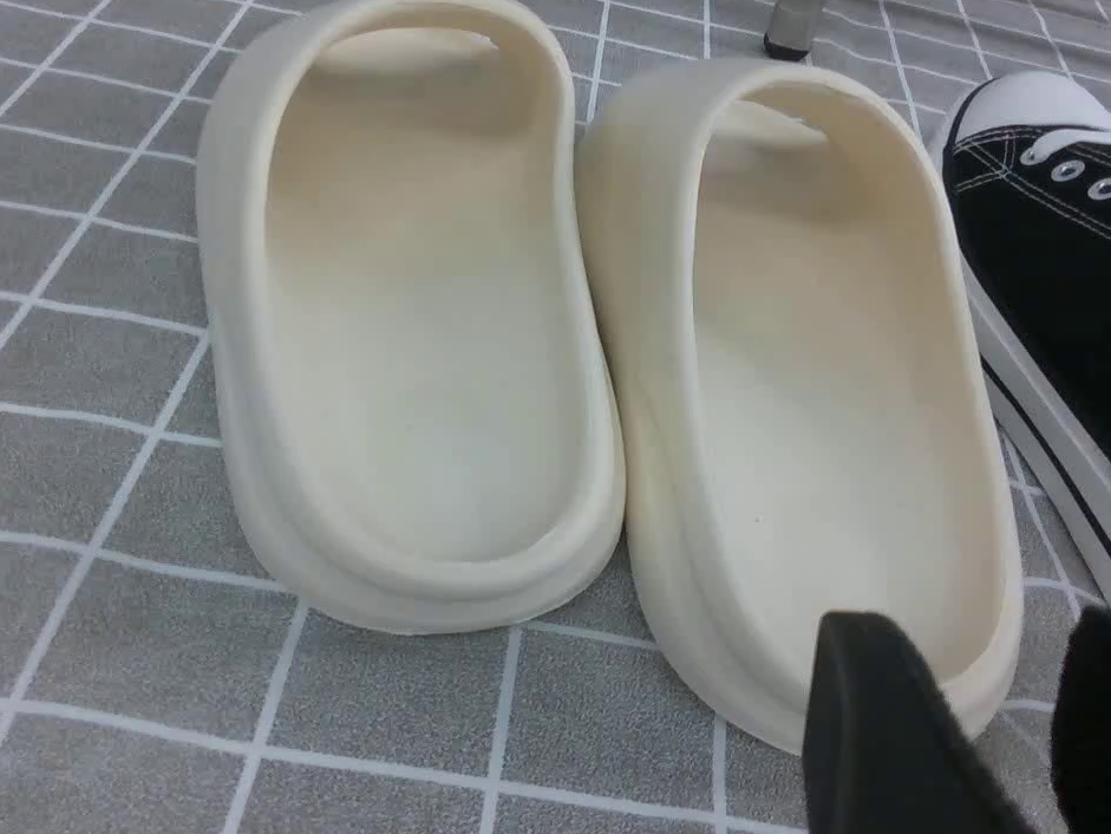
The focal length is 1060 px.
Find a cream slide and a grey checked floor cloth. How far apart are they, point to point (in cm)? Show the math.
Cream slide: at (420, 422), depth: about 25.5 cm
Grey checked floor cloth: at (79, 688), depth: about 21.4 cm
Offset across the image: about 8.2 cm
Depth offset = 25.5 - 21.4 = 4.1 cm
Distance = sqrt(offset across the image^2 + depth offset^2) = sqrt(8.2^2 + 4.1^2) = 9.2 cm
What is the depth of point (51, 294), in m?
0.292
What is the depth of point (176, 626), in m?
0.227
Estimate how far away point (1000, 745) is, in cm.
24.0
